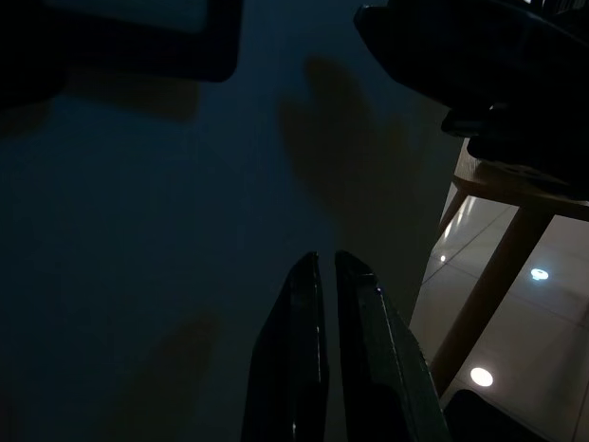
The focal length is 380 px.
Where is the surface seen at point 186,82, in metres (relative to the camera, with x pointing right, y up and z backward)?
(-0.033, 0.043, -0.117)

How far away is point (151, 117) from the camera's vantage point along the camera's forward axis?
11.4 centimetres

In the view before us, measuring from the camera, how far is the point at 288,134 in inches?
6.49

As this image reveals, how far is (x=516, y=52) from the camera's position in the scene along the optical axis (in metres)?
0.126

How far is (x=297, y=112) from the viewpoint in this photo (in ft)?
0.534

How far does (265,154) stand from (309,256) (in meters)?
0.068

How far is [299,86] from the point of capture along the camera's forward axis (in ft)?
0.514

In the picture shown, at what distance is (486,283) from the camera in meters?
0.661

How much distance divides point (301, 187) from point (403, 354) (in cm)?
12.1

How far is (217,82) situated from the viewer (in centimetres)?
11.8

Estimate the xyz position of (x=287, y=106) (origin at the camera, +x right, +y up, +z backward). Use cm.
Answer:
(-0.3, 4.7, -15.8)

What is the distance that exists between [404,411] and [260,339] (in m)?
0.033

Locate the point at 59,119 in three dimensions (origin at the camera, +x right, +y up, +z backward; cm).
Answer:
(-5.9, 2.5, -9.6)

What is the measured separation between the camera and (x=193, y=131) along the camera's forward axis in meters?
0.127

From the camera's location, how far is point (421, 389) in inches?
2.59

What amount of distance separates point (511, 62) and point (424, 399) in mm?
118

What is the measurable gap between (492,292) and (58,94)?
707 mm

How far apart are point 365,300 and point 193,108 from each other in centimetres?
8.3
